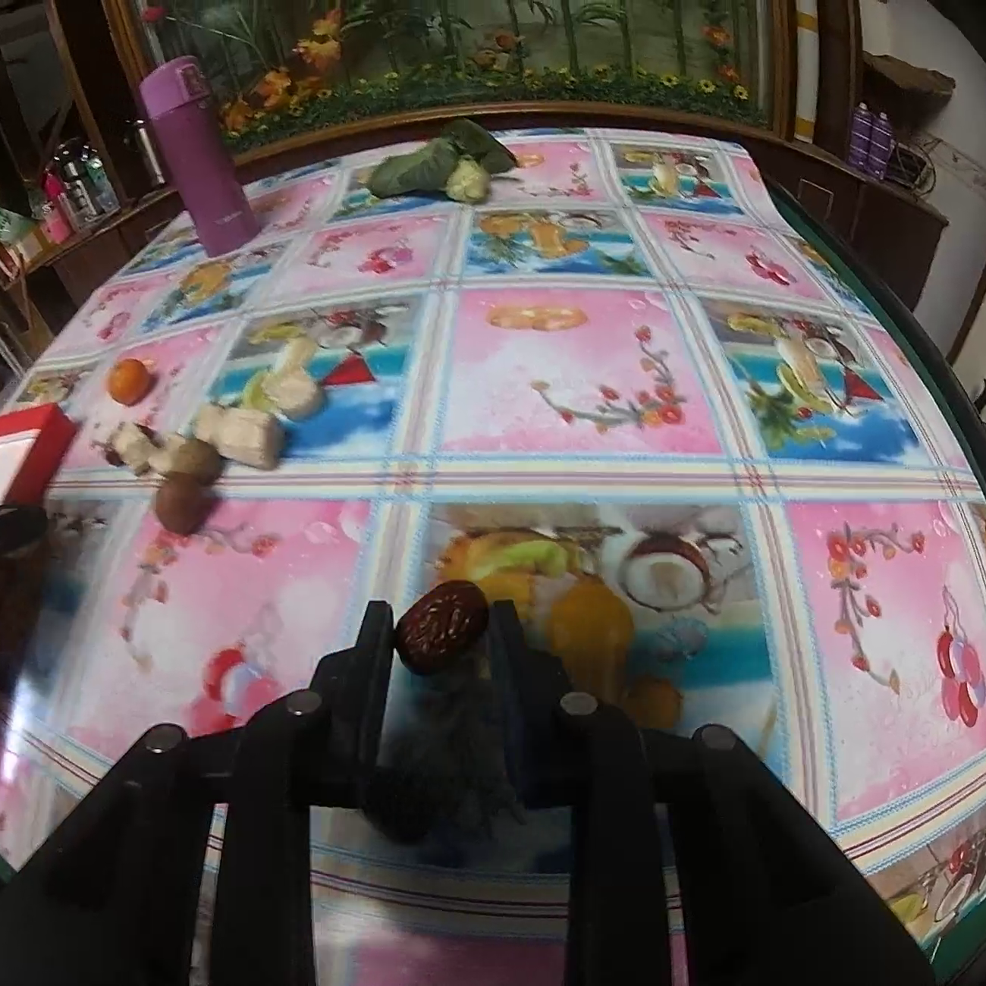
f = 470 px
**is the red date at [442, 626] thinner than 0.32 inches across
Answer yes or no.**
no

**How long does the red date at [442, 626] measure from end to end?**
1.1 inches

**Depth-wise, the darker date at [401, 804] or the fruit-print tablecloth at [593, 379]: which comes first?**
the darker date

**In the actual world, the fruit-print tablecloth at [593, 379] is how far from the darker date at [401, 804]?**
7.5 inches

